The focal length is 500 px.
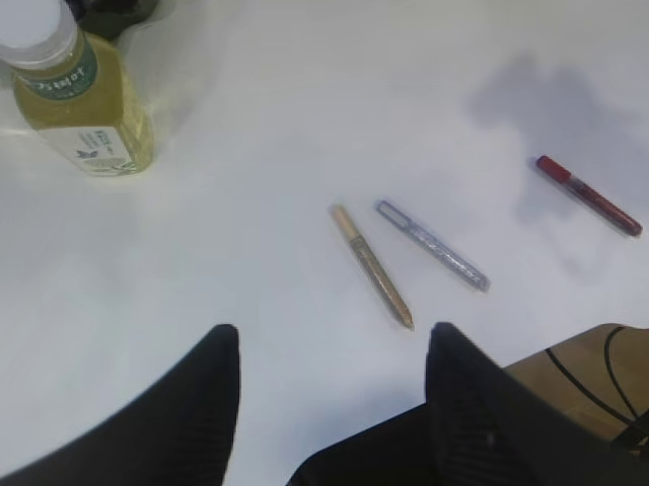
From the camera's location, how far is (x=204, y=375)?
0.300ft

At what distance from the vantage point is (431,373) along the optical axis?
0.115 m

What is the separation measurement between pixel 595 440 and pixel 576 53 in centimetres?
54.5

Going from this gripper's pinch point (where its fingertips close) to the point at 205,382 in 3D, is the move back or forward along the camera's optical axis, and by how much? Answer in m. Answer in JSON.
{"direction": "back", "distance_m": 0.031}

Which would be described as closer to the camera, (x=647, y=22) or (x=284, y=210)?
(x=284, y=210)

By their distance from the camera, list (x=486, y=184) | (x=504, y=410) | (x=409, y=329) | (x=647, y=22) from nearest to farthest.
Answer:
(x=504, y=410) < (x=409, y=329) < (x=486, y=184) < (x=647, y=22)

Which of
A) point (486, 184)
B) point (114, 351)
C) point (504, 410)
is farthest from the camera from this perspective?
point (486, 184)

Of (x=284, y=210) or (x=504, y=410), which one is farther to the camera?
(x=284, y=210)

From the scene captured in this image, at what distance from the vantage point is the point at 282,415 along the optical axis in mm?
420

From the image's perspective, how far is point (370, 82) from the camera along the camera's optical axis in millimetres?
476

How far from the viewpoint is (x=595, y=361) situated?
1.622 ft

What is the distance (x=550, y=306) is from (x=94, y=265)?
411 millimetres

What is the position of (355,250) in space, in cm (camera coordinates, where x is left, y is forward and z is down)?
(-2.7, 44.7, 2.2)

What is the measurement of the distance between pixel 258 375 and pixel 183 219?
0.147 m

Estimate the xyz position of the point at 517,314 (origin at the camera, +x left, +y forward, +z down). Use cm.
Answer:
(-18.2, 47.3, 8.3)

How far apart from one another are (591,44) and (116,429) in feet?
1.949

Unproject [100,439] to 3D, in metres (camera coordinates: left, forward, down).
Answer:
(0.032, 0.072, 0.030)

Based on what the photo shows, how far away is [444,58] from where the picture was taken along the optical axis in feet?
1.622

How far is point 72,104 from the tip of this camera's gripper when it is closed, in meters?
0.238

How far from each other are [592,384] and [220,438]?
1.645ft

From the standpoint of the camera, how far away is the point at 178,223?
424mm

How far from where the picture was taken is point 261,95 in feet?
1.489

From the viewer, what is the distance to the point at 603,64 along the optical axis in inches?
20.81

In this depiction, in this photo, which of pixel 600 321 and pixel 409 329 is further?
pixel 600 321

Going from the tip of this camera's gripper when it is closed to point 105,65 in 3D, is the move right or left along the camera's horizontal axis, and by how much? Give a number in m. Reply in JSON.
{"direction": "left", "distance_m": 0.128}

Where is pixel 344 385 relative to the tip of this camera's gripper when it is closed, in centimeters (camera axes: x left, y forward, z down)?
(-1.4, 31.3, 10.6)

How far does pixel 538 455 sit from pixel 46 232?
42.1 centimetres
